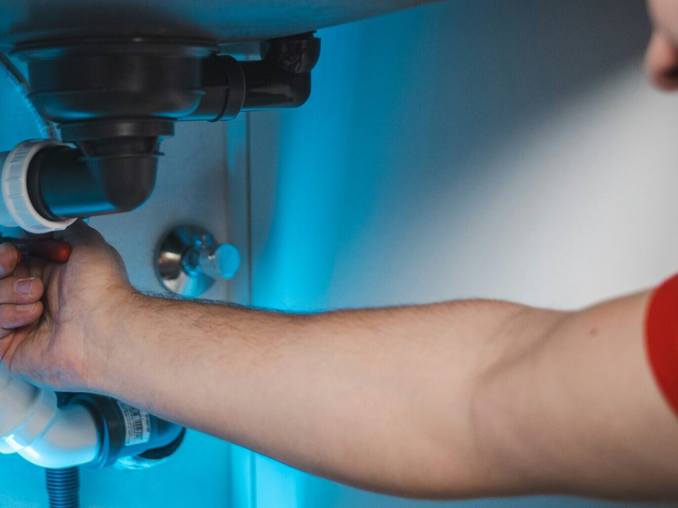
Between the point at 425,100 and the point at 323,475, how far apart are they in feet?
1.16

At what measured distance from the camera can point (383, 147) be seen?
92 centimetres

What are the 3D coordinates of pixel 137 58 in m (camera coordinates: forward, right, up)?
(0.65, -0.14, 0.13)

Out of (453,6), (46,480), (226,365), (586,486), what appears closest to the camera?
(586,486)

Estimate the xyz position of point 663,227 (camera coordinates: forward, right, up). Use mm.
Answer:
(658, 210, 18)

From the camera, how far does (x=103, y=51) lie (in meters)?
0.64

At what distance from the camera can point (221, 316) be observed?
74cm

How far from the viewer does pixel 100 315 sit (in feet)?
2.50

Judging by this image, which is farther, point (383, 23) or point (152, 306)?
point (383, 23)

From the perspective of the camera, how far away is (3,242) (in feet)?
2.58

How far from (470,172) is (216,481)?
56 centimetres

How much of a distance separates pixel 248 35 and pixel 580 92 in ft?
0.80

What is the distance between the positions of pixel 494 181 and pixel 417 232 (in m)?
0.11

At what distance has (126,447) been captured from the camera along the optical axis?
96 cm

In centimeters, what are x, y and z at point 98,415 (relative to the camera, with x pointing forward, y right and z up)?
(95, -24, -16)

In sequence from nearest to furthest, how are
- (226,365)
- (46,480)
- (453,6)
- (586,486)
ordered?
(586,486)
(226,365)
(453,6)
(46,480)

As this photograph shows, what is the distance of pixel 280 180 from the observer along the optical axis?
1101 mm

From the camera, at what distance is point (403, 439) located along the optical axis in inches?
24.8

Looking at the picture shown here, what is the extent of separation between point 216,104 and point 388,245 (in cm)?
24

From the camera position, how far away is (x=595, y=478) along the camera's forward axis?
0.56m

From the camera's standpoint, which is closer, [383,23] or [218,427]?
[218,427]

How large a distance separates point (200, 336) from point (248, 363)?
51mm

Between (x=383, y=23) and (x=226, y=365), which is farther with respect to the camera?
(x=383, y=23)
